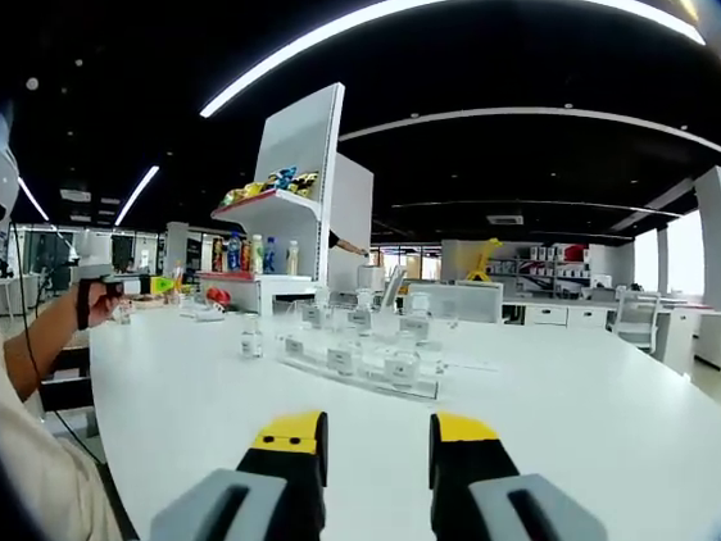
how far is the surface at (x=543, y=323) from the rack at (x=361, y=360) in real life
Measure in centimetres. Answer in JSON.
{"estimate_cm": 219.2}
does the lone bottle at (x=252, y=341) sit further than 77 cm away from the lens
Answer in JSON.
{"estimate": false}
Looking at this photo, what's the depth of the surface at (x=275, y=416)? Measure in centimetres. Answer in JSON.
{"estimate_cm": 30.3}
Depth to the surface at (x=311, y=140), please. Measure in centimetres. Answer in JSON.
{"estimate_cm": 142.4}
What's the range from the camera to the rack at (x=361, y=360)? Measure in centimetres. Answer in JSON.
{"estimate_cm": 43.7}
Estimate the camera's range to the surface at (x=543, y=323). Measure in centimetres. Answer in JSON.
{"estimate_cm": 193.1}
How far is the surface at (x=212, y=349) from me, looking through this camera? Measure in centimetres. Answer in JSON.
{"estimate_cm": 55.3}
